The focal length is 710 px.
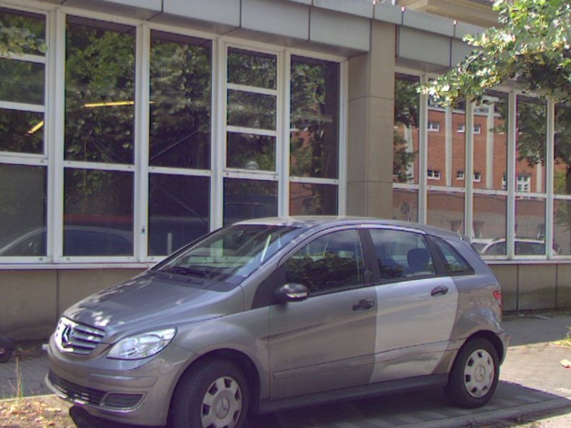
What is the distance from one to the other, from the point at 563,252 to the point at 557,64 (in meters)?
6.56

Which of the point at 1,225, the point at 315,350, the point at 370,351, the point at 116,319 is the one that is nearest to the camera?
the point at 116,319

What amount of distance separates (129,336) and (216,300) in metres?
0.66

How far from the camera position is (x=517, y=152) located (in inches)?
658

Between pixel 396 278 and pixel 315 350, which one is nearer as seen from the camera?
pixel 315 350

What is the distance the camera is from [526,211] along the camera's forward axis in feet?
52.2

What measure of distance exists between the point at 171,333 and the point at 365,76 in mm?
7245

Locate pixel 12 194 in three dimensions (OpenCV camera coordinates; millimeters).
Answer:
(-3311, -231, 8331)

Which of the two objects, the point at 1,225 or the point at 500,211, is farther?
the point at 500,211

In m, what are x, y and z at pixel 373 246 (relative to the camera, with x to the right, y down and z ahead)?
(0.93, 0.35, 7.86)

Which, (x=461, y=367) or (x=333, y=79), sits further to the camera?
(x=333, y=79)

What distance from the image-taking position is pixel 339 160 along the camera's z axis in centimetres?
1139

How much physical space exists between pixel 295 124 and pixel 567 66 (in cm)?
1471

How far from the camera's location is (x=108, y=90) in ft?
37.2

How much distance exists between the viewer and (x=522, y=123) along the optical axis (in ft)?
59.2

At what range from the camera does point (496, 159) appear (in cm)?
1664

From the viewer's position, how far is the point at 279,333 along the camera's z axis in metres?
5.14

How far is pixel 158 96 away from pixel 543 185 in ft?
25.4

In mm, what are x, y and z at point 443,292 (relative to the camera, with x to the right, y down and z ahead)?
(1329, 650, 6292)

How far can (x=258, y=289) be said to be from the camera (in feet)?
17.1

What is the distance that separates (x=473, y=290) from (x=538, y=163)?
8798 millimetres

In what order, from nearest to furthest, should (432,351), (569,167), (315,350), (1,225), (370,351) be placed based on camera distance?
(315,350) → (370,351) → (432,351) → (1,225) → (569,167)

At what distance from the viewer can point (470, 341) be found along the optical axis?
21.5ft
